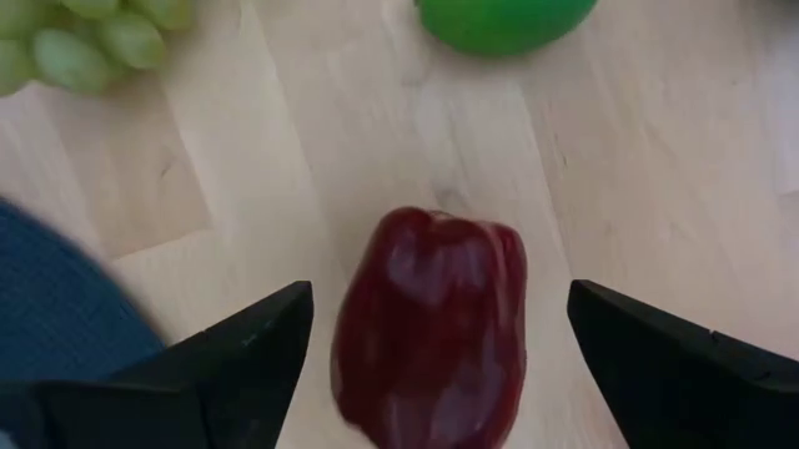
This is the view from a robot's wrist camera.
To get the tool pointing straight at the fruit near (487, 26), which way do I go and by how much? Measure in meters.
Correction is 0.018 meters to the right and 0.071 meters up.

Along the approach vector, what's the offset from the TCP to the pepper? Measure in meters.
About 0.008 meters along the axis.

Before grasping the pepper, what lateral and vertical alignment move is needed? Measure in meters.
0.002 meters to the left and 0.026 meters down should do it.

